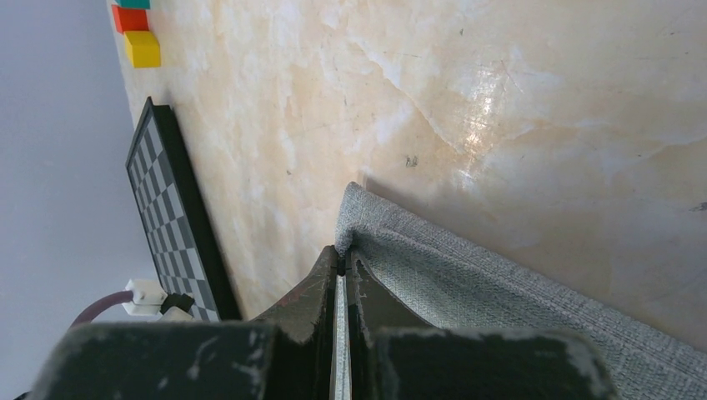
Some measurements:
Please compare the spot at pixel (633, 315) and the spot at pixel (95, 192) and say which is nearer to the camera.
The spot at pixel (633, 315).
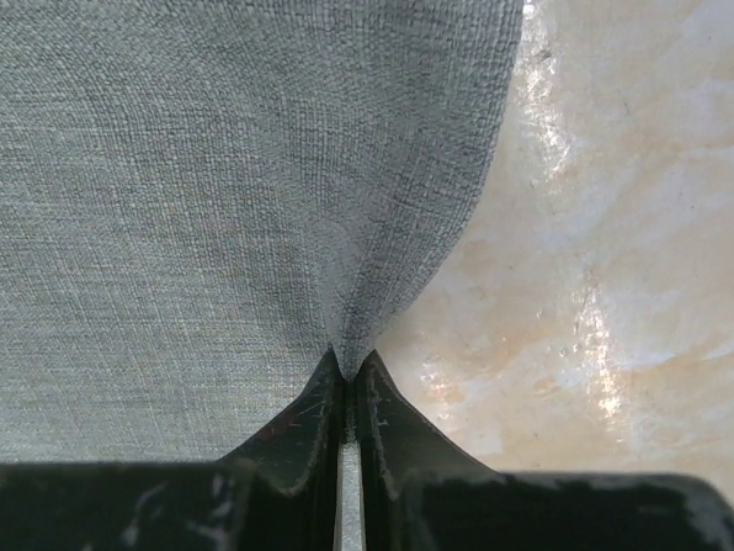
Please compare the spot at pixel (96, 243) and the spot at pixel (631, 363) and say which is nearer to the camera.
The spot at pixel (96, 243).
